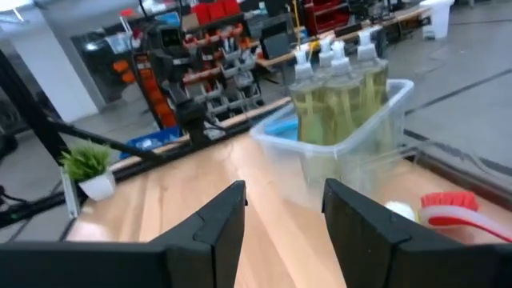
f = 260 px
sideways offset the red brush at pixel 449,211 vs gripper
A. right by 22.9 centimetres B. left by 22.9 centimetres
A. right by 22.9 centimetres
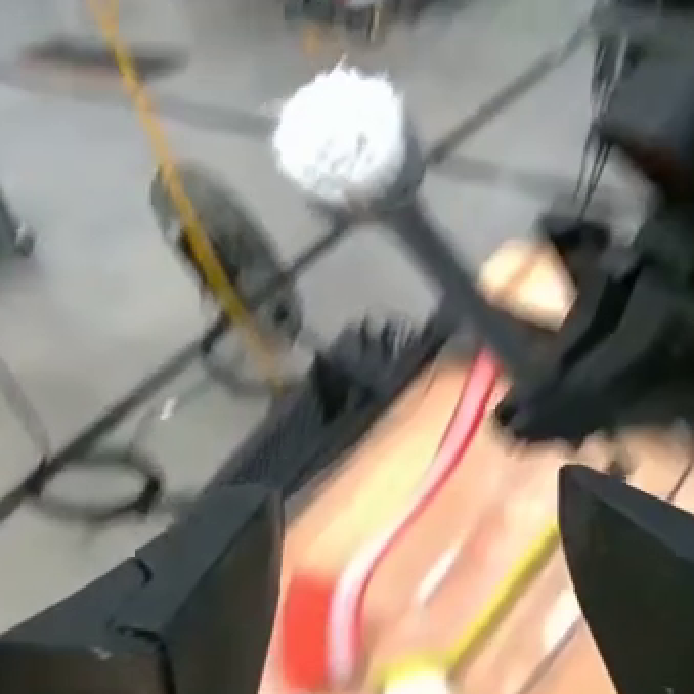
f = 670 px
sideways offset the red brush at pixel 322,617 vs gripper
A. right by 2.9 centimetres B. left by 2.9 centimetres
B. left by 2.9 centimetres
